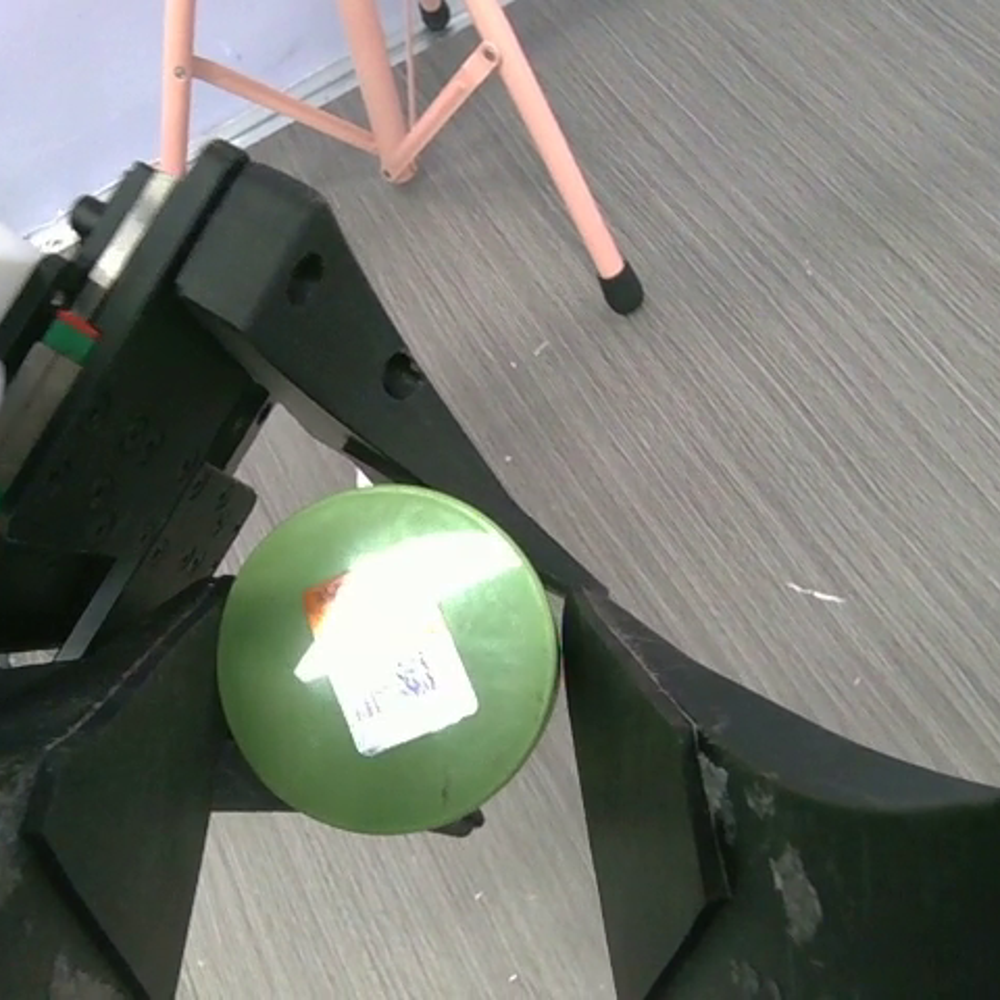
the green lid located at (384, 703) est. width - 49 millimetres
lens-to-green lid located at (384, 703) distance - 125 millimetres
